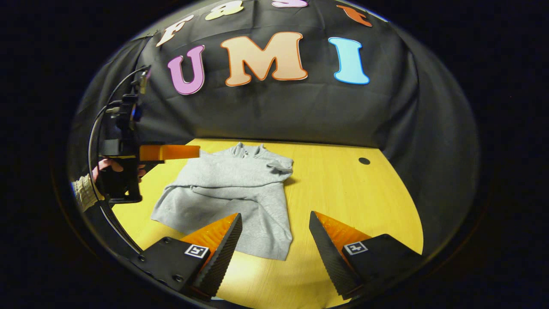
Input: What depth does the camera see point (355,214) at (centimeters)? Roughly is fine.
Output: I'd estimate 29 cm.
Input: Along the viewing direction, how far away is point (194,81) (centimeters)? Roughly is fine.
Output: Depth: 51 cm.
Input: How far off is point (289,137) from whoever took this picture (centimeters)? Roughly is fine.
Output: It's about 66 cm away.
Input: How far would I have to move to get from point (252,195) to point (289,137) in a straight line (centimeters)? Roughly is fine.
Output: Roughly 40 cm.
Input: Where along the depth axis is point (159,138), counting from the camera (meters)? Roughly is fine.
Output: It's about 0.69 m away.
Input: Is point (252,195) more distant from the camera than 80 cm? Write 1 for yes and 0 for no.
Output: 0
